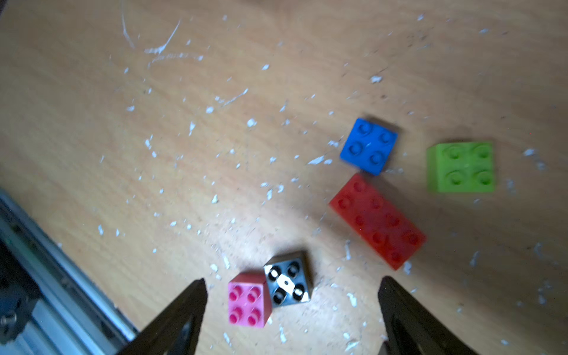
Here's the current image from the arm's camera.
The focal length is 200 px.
If I want the jaws centered on the lime green square brick @ (460,163) vertically in the wrist view, how far up or down do I go?
Answer:
1.4 inches up.
What's the offset between my fingertips and the pink brick @ (249,296), per axis of my own frame?
Answer:
1.2 inches left, 2.6 inches down and 1.6 inches forward.
What distance along the pointing axis separates the jaws from the blue brick @ (369,143)?
Answer:
About 3.2 inches.
fingertips to the lime green square brick @ (460,163), forward component along the tool axis only?
Answer:
About 2.4 inches.
